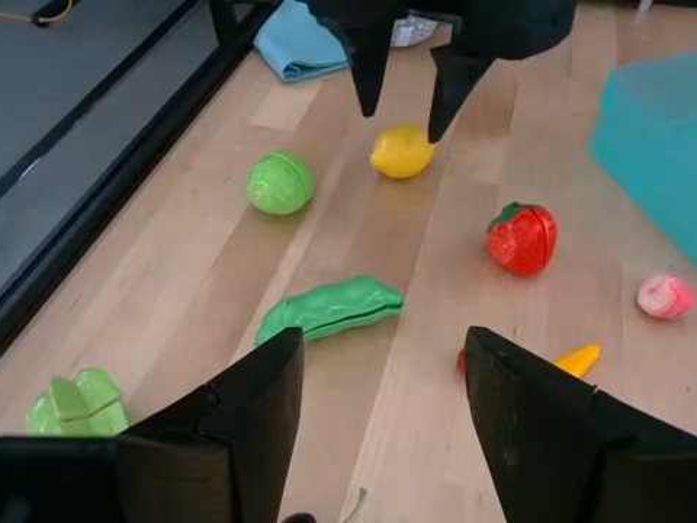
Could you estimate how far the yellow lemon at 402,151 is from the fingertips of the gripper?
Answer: 0.280 metres
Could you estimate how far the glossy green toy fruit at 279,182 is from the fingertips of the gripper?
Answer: 0.256 metres
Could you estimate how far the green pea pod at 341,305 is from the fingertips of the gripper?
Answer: 0.182 metres
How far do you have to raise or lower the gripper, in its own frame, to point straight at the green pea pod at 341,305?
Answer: 0.067 metres down
